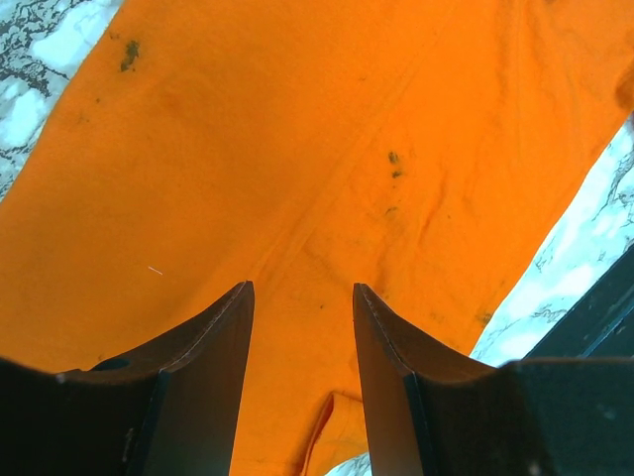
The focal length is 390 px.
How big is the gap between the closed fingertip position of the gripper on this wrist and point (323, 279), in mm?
84

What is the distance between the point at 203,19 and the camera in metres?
0.167

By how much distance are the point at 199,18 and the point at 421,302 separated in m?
0.211

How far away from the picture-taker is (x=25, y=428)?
0.124 ft

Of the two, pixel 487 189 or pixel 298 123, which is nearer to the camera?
pixel 298 123

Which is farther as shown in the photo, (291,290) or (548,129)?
(548,129)

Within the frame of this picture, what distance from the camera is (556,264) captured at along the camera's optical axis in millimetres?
312

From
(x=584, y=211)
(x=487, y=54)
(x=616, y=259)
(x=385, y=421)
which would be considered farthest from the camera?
(x=616, y=259)

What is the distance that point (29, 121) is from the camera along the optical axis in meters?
0.160

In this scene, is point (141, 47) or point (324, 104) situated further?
point (324, 104)

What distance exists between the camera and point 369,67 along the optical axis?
0.658ft

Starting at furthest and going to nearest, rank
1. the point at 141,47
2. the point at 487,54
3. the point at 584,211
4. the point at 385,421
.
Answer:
the point at 584,211
the point at 487,54
the point at 141,47
the point at 385,421

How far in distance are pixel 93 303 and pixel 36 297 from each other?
0.079 feet

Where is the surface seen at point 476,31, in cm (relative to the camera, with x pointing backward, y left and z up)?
(-21.7, -8.9, 12.0)

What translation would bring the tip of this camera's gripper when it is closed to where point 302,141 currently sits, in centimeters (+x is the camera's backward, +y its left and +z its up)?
(-5.3, 0.2, 7.1)

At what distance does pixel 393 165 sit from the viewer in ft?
0.742

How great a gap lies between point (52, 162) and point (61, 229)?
30 millimetres

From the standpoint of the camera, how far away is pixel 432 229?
0.826 feet

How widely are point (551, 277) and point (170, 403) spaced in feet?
1.081

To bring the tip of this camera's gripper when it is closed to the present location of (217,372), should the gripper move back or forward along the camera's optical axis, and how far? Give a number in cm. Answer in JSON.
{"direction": "back", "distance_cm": 5.6}

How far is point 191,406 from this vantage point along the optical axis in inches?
2.95

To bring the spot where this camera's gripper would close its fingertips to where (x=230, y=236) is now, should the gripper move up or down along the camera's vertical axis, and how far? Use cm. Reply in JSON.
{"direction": "up", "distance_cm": 2.2}

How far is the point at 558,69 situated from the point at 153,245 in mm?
268

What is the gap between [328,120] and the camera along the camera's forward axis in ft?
0.666

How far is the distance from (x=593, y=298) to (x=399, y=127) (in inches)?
10.43

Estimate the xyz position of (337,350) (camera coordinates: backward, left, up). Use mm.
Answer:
(-253, -12, -70)

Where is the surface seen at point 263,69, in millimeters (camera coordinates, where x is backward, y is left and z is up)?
(-182, 27, 82)
